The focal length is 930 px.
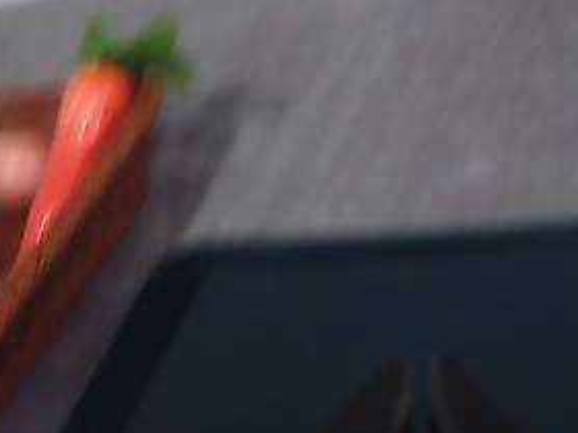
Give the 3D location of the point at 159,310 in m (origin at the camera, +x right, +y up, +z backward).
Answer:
(-0.064, -0.047, -0.490)

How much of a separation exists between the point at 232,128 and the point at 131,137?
0.09m

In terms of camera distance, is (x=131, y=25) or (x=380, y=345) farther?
(x=131, y=25)

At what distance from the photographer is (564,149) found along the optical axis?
1.546 ft

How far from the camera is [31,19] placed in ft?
2.88

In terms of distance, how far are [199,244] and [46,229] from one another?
0.257 ft

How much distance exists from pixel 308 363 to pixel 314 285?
48 mm

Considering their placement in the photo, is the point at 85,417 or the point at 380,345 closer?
the point at 380,345

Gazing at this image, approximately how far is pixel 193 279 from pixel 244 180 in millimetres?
82

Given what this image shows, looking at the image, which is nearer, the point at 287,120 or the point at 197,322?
the point at 197,322

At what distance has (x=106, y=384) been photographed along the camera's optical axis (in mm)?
463

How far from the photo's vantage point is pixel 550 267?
411 millimetres

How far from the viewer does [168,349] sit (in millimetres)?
466

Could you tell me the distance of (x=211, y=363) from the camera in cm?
44.7

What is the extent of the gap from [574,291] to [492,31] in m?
0.24

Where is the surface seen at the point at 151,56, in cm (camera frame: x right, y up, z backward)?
(-7.7, 9.1, -53.9)

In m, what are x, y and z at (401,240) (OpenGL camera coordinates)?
(0.055, -0.012, -0.459)

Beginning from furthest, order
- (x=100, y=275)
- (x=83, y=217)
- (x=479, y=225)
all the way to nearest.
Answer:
(x=100, y=275) > (x=83, y=217) > (x=479, y=225)

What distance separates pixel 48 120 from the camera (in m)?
0.60

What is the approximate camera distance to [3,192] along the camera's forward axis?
0.58 meters

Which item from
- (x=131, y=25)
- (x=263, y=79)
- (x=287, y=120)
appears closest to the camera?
(x=287, y=120)

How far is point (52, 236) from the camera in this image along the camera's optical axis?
48.2cm

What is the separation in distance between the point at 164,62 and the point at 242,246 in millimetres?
123
